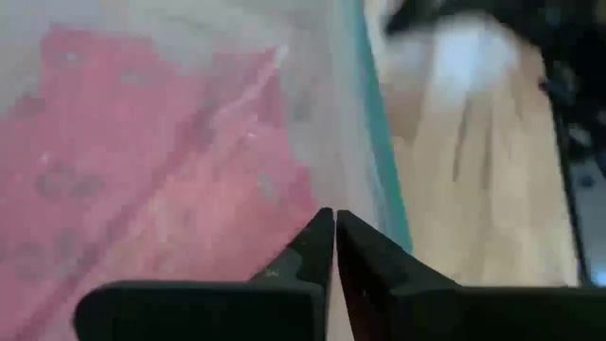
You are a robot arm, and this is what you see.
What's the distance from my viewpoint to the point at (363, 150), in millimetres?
242
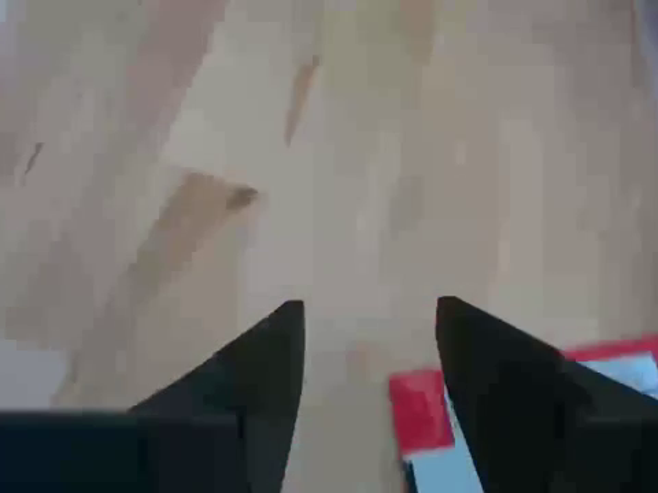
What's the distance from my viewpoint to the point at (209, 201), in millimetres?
155
